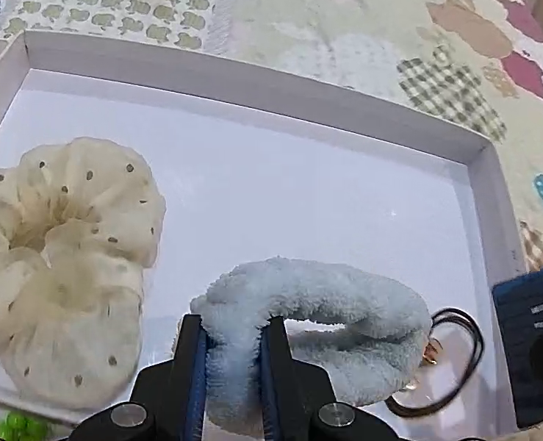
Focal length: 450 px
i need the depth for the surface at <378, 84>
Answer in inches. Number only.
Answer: 14
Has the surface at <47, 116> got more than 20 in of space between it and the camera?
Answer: nope
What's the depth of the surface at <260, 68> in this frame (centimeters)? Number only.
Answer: 27
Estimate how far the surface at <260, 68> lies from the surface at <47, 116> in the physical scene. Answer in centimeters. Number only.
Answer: 14
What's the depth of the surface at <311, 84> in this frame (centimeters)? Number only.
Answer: 28
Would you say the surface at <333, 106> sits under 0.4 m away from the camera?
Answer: yep
